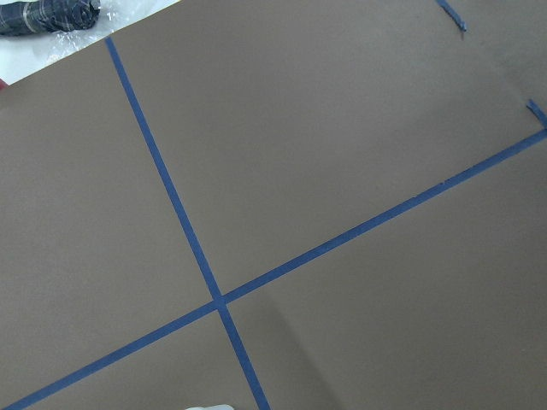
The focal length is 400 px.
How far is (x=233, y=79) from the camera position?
495mm

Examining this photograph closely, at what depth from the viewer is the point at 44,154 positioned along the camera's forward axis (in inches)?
19.44

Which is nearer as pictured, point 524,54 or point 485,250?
point 485,250

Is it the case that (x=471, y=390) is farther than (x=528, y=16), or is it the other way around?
(x=528, y=16)

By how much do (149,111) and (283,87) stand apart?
0.169 m

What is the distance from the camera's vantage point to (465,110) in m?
0.443

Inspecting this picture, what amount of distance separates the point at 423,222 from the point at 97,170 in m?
0.377

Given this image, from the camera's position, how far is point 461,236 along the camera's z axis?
401mm

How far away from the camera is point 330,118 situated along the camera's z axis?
1.513 ft

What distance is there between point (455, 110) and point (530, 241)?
16.0 cm

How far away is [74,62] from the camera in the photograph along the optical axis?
1.756ft

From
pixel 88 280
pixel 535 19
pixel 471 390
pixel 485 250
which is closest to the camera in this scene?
pixel 471 390

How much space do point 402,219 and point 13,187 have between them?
0.459 metres

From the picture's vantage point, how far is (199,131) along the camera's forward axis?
0.477m

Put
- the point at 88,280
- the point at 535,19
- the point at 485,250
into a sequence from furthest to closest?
the point at 535,19 > the point at 88,280 > the point at 485,250

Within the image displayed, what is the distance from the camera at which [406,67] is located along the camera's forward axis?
0.470 metres

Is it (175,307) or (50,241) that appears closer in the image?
(175,307)

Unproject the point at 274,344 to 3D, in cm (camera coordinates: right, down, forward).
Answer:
(0.1, 13.5, 39.0)

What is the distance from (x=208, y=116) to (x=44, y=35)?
1.385 ft

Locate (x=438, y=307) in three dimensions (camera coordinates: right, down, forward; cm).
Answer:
(15.9, 9.6, 38.2)

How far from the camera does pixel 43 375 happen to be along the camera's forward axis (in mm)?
408

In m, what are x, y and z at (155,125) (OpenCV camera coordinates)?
(-0.146, -0.101, 0.487)

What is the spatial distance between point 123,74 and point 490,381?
1.761ft
